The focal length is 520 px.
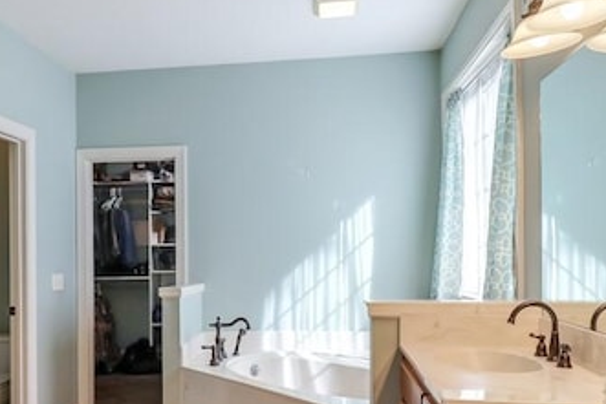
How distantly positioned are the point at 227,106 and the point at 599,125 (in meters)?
2.84

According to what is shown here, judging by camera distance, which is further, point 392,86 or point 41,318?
point 392,86

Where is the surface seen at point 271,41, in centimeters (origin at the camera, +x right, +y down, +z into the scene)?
(-23, -107, 368)

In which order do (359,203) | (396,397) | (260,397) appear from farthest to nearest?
(359,203), (260,397), (396,397)

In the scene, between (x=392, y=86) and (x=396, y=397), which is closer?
(x=396, y=397)

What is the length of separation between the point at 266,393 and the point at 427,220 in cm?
187

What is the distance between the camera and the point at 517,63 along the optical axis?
238cm

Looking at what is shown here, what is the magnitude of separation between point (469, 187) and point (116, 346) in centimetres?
370

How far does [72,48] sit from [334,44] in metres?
1.81

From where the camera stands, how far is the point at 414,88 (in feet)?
13.1

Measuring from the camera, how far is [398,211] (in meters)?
3.91

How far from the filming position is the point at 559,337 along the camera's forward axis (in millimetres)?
1882

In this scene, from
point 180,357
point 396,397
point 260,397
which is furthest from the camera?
point 180,357

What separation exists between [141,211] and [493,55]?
3483 mm

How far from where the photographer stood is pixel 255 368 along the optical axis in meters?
3.53

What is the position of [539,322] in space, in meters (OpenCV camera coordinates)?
(0.89, 0.47, 2.03)

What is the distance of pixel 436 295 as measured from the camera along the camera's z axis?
352cm

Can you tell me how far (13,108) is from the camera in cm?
323

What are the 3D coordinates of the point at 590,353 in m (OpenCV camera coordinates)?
(0.90, 0.49, 1.70)

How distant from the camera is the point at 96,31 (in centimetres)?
340

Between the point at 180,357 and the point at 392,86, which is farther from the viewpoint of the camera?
the point at 392,86

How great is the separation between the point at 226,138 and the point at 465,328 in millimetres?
2530

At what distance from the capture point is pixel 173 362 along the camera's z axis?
3.22 metres
